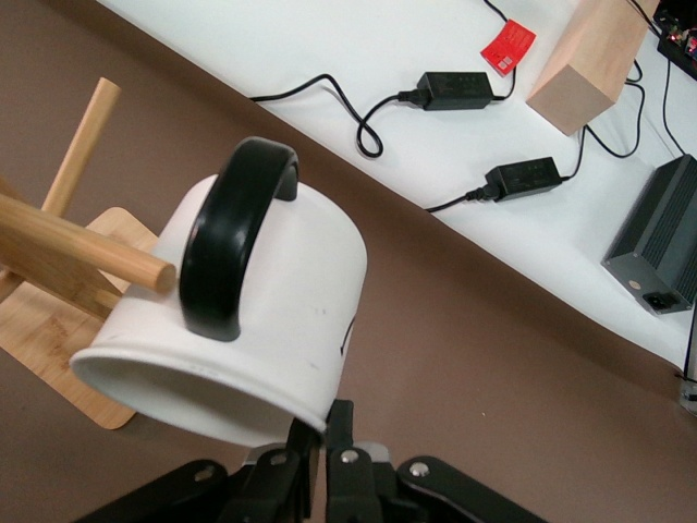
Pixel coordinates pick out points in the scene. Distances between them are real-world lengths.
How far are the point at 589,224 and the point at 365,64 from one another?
0.420 meters

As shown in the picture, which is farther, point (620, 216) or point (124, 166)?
point (620, 216)

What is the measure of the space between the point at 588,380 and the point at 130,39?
0.726m

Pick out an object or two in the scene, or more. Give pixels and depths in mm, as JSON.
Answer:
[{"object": "peg", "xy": [82, 248], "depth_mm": 123}]

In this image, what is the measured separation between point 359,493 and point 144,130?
48.9cm

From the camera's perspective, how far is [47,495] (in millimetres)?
361

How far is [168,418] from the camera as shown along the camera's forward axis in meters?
0.172

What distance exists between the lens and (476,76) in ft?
2.040

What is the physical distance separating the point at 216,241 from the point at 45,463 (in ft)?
1.295

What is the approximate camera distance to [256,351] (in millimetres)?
124

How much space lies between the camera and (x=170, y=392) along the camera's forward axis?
174 mm

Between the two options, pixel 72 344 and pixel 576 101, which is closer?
pixel 72 344

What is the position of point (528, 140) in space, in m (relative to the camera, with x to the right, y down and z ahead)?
(0.278, -0.199, 0.661)

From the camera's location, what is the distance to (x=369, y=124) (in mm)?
576

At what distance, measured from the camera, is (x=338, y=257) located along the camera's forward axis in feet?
0.508

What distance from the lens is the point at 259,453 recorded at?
128mm

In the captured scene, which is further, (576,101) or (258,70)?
(576,101)

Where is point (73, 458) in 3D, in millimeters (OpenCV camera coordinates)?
(-248, 171, 373)
